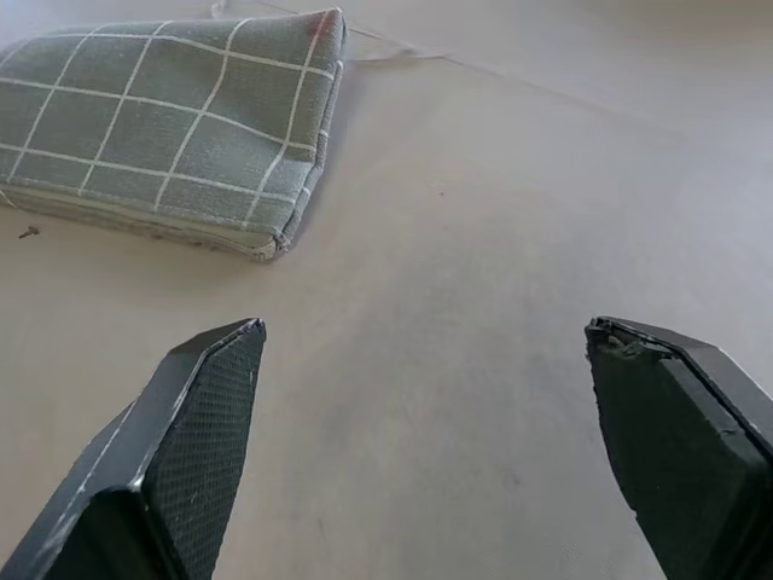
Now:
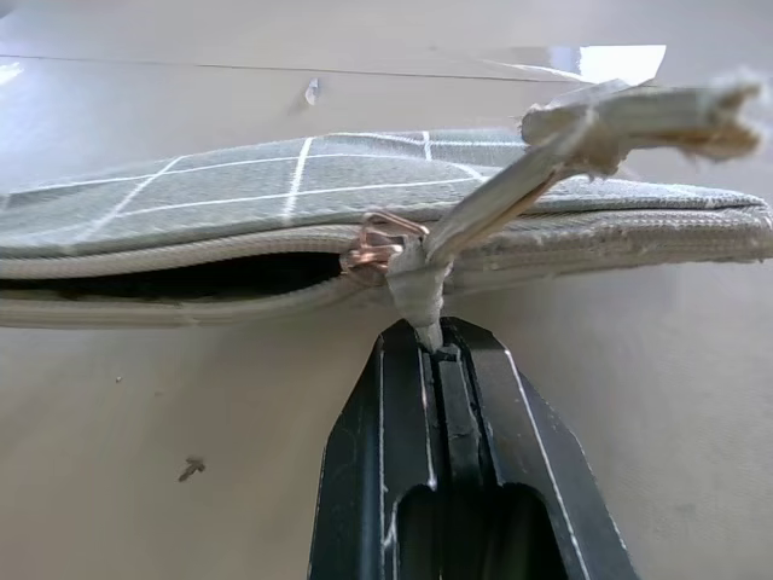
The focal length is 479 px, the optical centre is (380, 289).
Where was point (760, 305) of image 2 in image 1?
[416, 205]
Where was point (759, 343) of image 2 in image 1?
[401, 224]
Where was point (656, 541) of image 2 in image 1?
[283, 304]
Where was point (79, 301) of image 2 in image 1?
out of view
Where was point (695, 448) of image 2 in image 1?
[331, 267]
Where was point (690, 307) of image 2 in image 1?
[377, 199]
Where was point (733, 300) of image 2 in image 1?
[404, 200]
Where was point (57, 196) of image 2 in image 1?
out of view
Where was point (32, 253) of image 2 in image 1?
out of view
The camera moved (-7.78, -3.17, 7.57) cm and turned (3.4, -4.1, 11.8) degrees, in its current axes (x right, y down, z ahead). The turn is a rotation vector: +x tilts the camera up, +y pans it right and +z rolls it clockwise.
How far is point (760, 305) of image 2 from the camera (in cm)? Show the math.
In image 1: (416, 205)
Lens distortion: small
Without the rotation = (416, 205) rotated by (-3.4, 4.1, -11.8) degrees = (435, 224)
Disparity in x = 435 − 760 = -325 px
Pixels from centre = 435 − 380 = 55 px
Depth = (focal length × move right − pixels from centre × move ahead) ÷ disparity = (479 × (-7.78) − 55 × 7.57) ÷ (-325) = (-3726.62 − 416.35) ÷ (-325) = -4142.97 ÷ (-325) = 12.7 cm
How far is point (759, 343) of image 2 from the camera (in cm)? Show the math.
In image 1: (401, 224)
Lens distortion: small
Without the rotation = (401, 224) rotated by (-3.4, 4.1, -11.8) degrees = (424, 246)
Disparity in x = 424 − 759 = -335 px
Pixels from centre = 424 − 380 = 44 px
Depth = (focal length × move right − pixels from centre × move ahead) ÷ disparity = (479 × (-7.78) − 44 × 7.57) ÷ (-335) = (-3726.62 − 333.08) ÷ (-335) = -4059.7 ÷ (-335) = 12.1 cm
